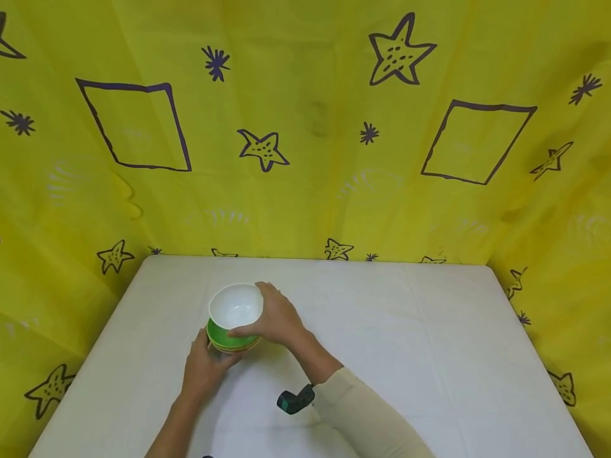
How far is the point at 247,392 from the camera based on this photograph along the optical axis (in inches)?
24.01

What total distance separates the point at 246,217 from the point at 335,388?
461 mm

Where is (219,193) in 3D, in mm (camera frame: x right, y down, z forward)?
(-190, -87, 683)

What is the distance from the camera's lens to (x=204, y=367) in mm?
564

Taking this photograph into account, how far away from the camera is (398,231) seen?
0.767 m

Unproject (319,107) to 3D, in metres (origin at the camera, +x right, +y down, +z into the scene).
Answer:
(0.024, -0.225, 0.503)

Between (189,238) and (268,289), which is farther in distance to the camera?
(189,238)

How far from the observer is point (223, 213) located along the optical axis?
72.8 centimetres

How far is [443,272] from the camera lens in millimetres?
832

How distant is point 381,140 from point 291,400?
0.516 m

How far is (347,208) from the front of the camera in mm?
718

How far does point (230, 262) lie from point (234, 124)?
44.9 centimetres

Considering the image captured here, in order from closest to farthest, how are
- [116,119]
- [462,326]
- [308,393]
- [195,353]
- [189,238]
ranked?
[308,393]
[116,119]
[195,353]
[462,326]
[189,238]

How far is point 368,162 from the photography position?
0.607 meters

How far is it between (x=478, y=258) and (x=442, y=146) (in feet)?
1.434

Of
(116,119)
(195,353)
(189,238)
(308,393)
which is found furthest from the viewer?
(189,238)

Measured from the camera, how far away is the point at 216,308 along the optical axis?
0.613 metres

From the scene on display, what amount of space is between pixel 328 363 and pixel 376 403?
0.303 feet

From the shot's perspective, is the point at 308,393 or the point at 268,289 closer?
the point at 308,393

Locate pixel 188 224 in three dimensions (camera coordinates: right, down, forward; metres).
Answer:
(-0.282, -0.012, 0.756)

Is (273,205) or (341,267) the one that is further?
(341,267)

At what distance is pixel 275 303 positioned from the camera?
1.842 feet

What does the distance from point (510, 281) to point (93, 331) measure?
1044 mm
